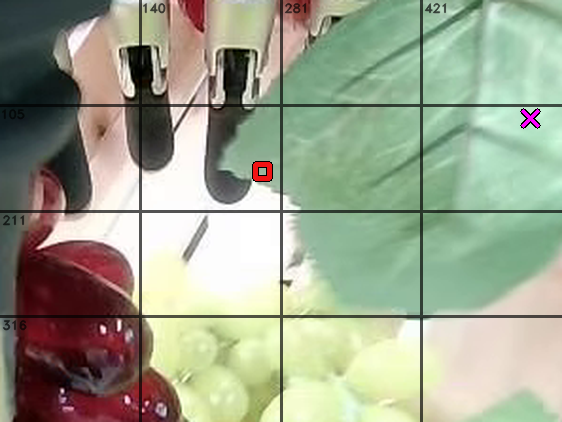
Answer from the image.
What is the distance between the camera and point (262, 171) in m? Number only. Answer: 0.106
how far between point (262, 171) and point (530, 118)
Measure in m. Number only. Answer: 0.040
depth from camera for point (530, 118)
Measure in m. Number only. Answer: 0.097
